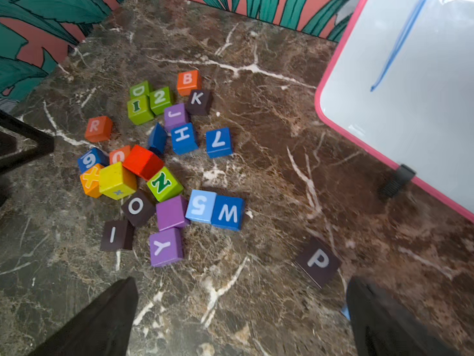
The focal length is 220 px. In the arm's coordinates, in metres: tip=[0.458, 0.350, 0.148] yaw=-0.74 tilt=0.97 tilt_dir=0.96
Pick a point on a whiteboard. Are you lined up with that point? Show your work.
Whiteboard: at (451, 101)
Where the gripper would land, going straight down: (261, 292)
Offset right in the picture ≈ 0.155 m
Offset up in the picture ≈ 0.120 m
Picture right, in the arm's axes = (cos(yaw), sin(yaw)) = (cos(-0.74), sin(-0.74)) = (0.738, -0.674)
Picture up, in the arm's axes = (-sin(yaw), cos(yaw)) = (0.674, 0.738)
Move = offset right × picture right + offset up × picture up = 0.155 × (0.738, -0.674) + 0.120 × (0.674, 0.738) = (0.195, -0.016) m
Goal = tip + move = (0.458, 0.350) + (0.195, -0.016) = (0.653, 0.334) m
Length of the move = √(0.195² + (-0.016)²) = 0.196 m
Lined up (within 0.02 m)? 0.196 ≥ 0.02, so no
